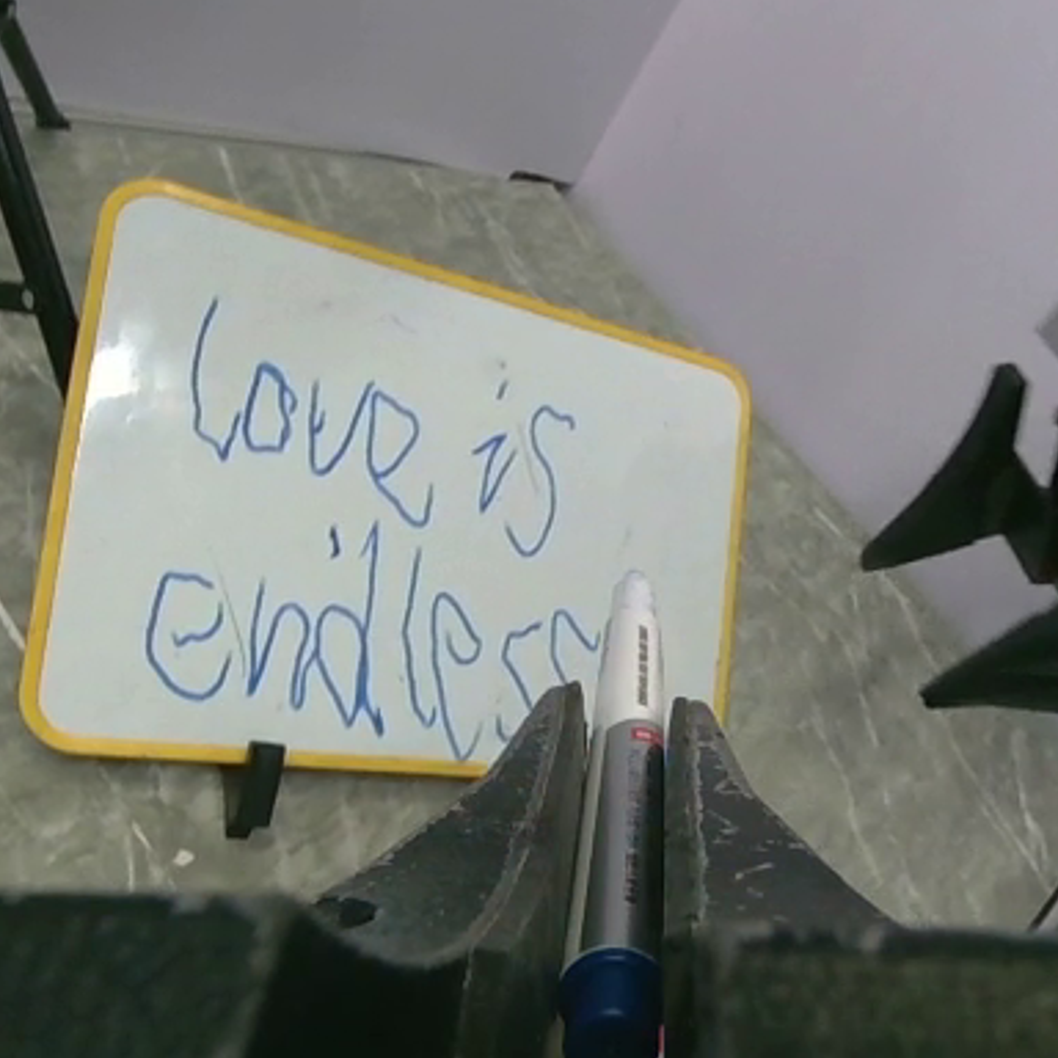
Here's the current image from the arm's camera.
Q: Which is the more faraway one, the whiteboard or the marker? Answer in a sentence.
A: Between the whiteboard and the marker, the object deeper in the scene is the whiteboard.
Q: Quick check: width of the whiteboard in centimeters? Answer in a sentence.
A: The real-world width of the whiteboard is close to 20.8 cm.
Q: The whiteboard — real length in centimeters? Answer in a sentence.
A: From one end to the other, the whiteboard is roughly 30.0 cm.
